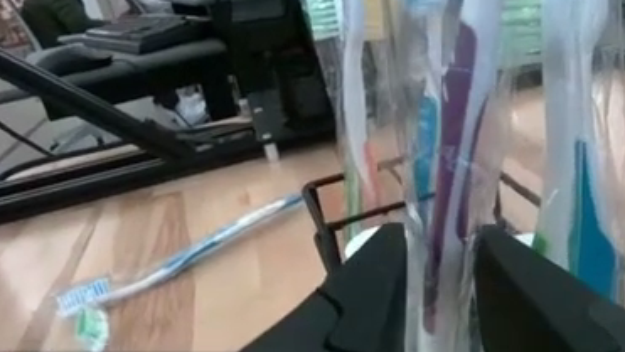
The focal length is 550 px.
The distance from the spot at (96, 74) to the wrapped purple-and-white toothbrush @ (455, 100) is 34.5 in.
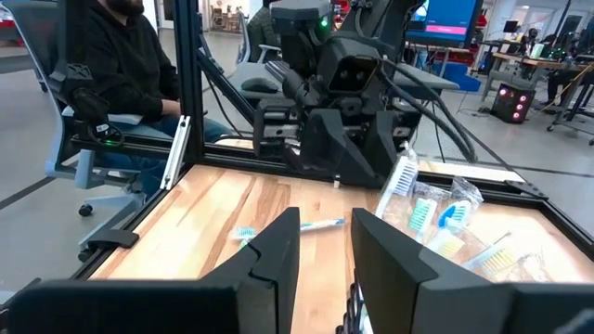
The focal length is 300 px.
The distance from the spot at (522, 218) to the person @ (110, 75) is 49.1 in.
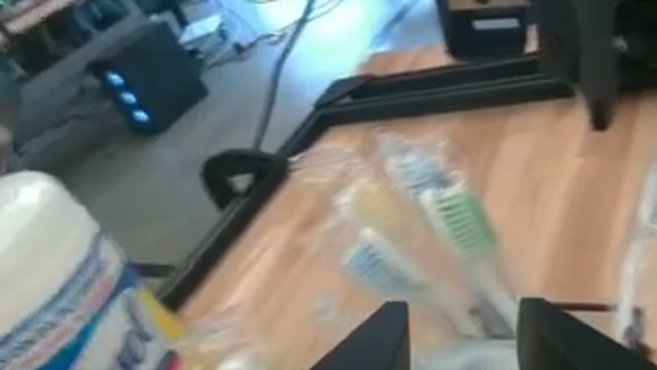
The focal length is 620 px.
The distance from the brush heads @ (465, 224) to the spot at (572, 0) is 3.2 in.
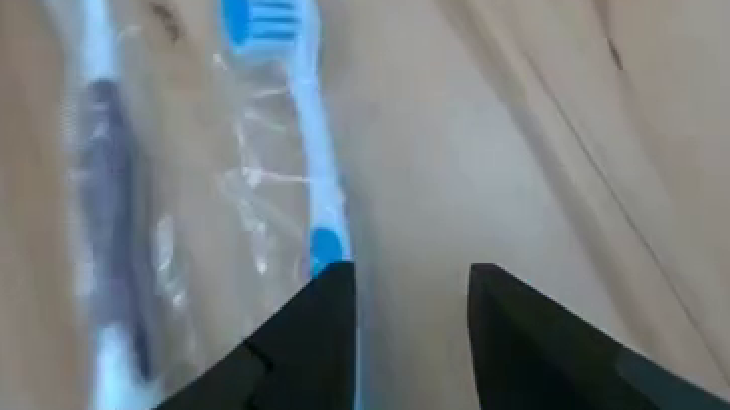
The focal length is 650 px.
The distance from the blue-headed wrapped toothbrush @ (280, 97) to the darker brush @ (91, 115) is 1.5 in.
